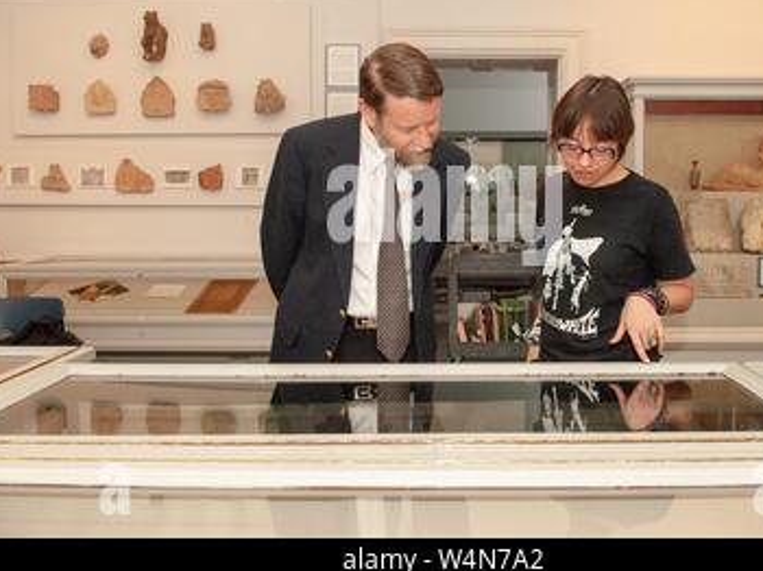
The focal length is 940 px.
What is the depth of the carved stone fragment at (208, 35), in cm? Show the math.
Edges: (207, 22), (206, 52)
True span: about 16.7 cm
Span in pixels = sqrt((207 - 206)^2 + (52 - 22)^2) = 30 px
Distance from the camera = focal length * true span / span in pixels = 940 * 16.7 / 30 = 523.3 cm
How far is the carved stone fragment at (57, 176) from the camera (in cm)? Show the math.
Edges: (40, 185), (70, 185)
True span: about 16.5 cm
Span in pixels = 70 - 40 = 30 px
Distance from the camera = focal length * true span / span in pixels = 940 * 16.5 / 30 = 517.0 cm
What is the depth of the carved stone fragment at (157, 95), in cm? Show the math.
Edges: (157, 76), (157, 119)
True span: about 23.7 cm
Span in pixels = 119 - 76 = 43 px
Distance from the camera = focal length * true span / span in pixels = 940 * 23.7 / 43 = 518.1 cm
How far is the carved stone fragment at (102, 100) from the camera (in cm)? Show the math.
Edges: (100, 80), (100, 116)
True span: about 20.2 cm
Span in pixels = 116 - 80 = 36 px
Distance from the camera = focal length * true span / span in pixels = 940 * 20.2 / 36 = 527.4 cm
